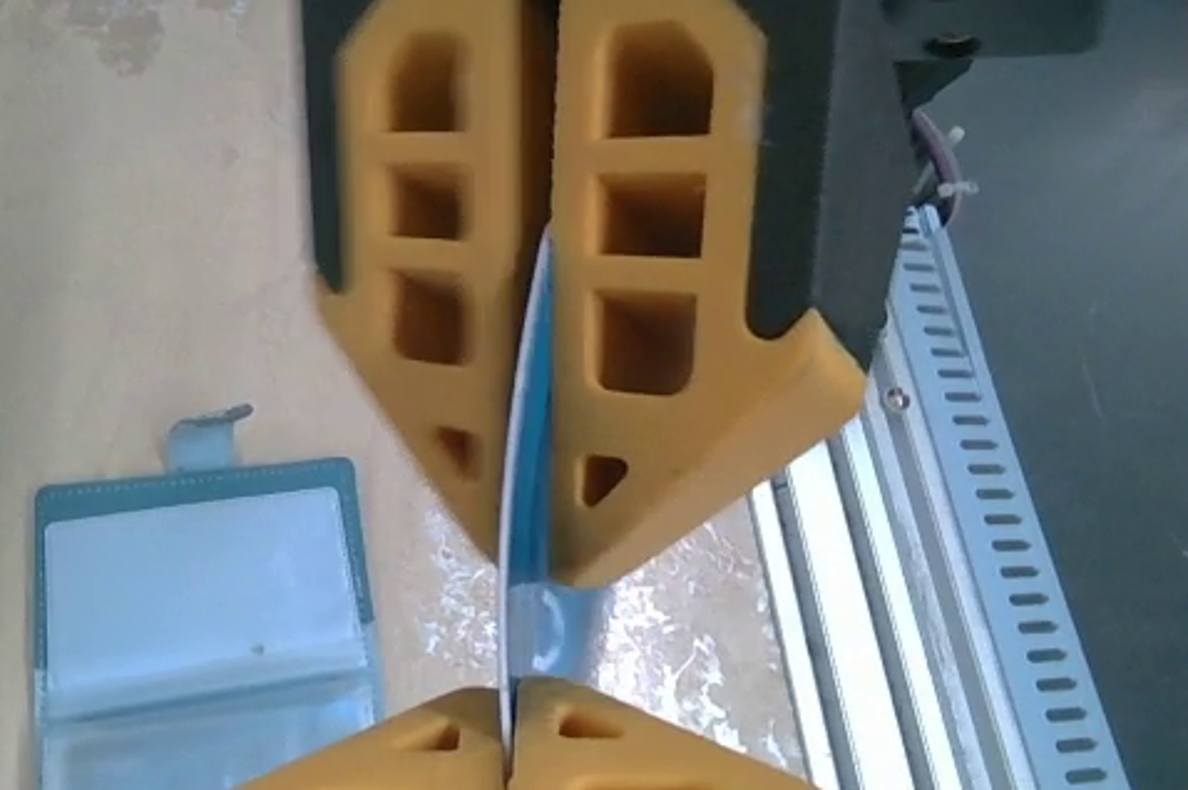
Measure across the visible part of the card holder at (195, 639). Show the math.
True size: about 10.5 cm
Opposite edges: (36, 684), (381, 684)
Size in pixels = 381 - 36 = 345 px
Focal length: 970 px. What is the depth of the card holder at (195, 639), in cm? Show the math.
Distance from the camera = focal length * true size / size in pixels = 970 * 10.5 / 345 = 29.5 cm
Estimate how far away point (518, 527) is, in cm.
9.3
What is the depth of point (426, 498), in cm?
35.0
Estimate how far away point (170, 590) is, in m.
0.311
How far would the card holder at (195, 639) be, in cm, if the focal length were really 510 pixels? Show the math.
Distance from the camera = focal length * true size / size in pixels = 510 * 10.5 / 345 = 15.5 cm
